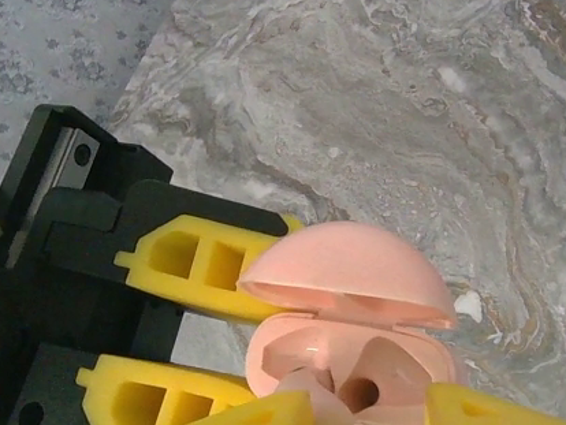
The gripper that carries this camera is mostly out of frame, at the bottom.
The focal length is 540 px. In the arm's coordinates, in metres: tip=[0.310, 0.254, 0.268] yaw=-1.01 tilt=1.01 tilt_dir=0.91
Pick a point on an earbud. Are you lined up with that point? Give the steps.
Earbud: at (319, 406)
Where the gripper would land if lowered straight down: (415, 419)
Error right in the picture: about -0.011 m
Error up in the picture: about 0.002 m
Picture right, in the arm's axes = (cos(yaw), sin(yaw)) = (cos(-1.01), sin(-1.01)) = (0.532, -0.847)
Picture up, in the arm's axes = (-sin(yaw), cos(yaw)) = (0.847, 0.532)
Move = error right * picture right + error up * picture up = -0.011 * (0.532, -0.847) + 0.002 * (0.847, 0.532) = (-0.004, 0.010) m
Target = tip + move = (0.310, 0.254) + (-0.004, 0.010) = (0.306, 0.264) m
Distance to move = sqrt((-0.004)^2 + 0.010^2) = 0.011 m
Lined up (within 0.02 m)? 0.011 < 0.02, so yes
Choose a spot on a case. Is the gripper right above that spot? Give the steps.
Case: at (347, 280)
Where the gripper would land if lowered straight down: (415, 419)
Error right in the picture: about -0.006 m
Error up in the picture: about 0.026 m
Picture right, in the arm's axes = (cos(yaw), sin(yaw)) = (cos(-1.01), sin(-1.01)) = (0.532, -0.847)
Picture up, in the arm's axes = (-sin(yaw), cos(yaw)) = (0.847, 0.532)
Move = error right * picture right + error up * picture up = -0.006 * (0.532, -0.847) + 0.026 * (0.847, 0.532) = (0.019, 0.019) m
Target = tip + move = (0.310, 0.254) + (0.019, 0.019) = (0.329, 0.273) m
Distance to move = sqrt(0.019^2 + 0.019^2) = 0.027 m
Lined up (within 0.02 m)? 0.027 >= 0.02, so no
